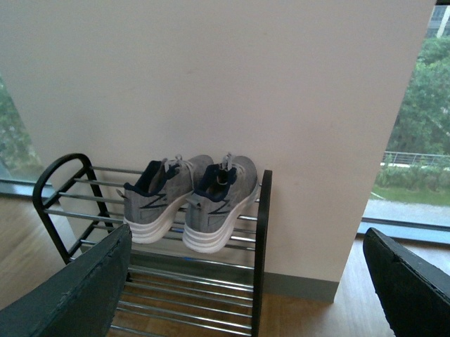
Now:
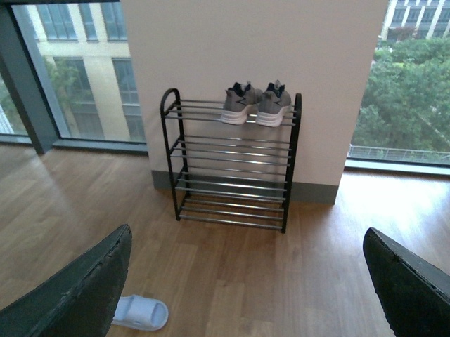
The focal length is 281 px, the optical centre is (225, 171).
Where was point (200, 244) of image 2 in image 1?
hidden
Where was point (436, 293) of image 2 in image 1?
on the gripper
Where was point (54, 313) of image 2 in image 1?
on the gripper
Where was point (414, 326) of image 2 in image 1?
on the gripper
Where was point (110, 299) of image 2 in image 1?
on the gripper
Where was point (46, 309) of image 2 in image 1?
on the gripper
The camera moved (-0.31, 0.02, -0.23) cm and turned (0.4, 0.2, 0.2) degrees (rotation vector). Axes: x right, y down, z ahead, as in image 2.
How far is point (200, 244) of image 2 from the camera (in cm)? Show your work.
Match in image 1: hidden, so can't triangulate
Estimated depth: about 111.3 cm
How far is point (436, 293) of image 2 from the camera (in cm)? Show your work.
Match in image 1: it moves with the camera, so can't triangulate
Estimated depth: about 6.9 cm
